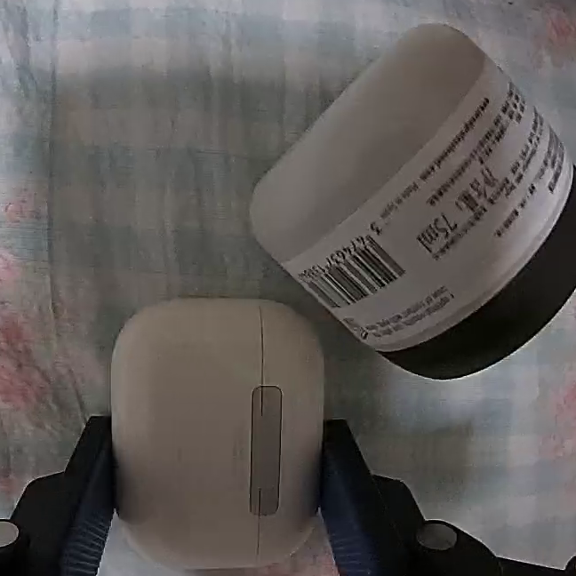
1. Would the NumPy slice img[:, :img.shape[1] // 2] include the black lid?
No
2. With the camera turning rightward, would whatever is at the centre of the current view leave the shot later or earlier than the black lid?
Earlier
